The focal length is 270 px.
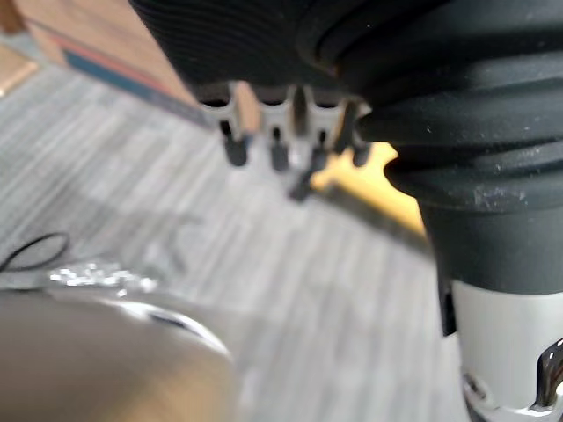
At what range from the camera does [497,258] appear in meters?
0.069

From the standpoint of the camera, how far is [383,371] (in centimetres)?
58.5

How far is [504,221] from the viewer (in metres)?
0.063

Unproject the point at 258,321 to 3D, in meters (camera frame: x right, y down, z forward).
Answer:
(-0.064, 0.210, 0.541)

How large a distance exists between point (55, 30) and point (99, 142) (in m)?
0.258

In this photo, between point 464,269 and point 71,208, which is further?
point 71,208

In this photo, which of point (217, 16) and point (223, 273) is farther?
point (223, 273)

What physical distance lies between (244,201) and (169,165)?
0.210 meters

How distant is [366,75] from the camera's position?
6.5 cm

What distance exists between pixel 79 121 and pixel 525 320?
2.853 ft

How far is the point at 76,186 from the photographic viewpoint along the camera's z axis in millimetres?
595

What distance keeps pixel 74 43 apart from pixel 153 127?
23.7 centimetres

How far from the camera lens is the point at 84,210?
57.9 cm

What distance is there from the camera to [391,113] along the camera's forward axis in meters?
0.064

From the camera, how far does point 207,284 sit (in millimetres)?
558

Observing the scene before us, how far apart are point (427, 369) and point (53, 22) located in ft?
3.771

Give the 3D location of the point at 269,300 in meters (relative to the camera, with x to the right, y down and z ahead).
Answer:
(-0.042, 0.173, 0.561)

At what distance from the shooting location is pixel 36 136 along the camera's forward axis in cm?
61.7

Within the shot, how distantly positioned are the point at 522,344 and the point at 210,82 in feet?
0.423

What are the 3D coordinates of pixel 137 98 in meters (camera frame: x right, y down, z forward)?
(-0.407, -0.322, 0.714)

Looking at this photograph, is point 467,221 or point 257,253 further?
point 257,253
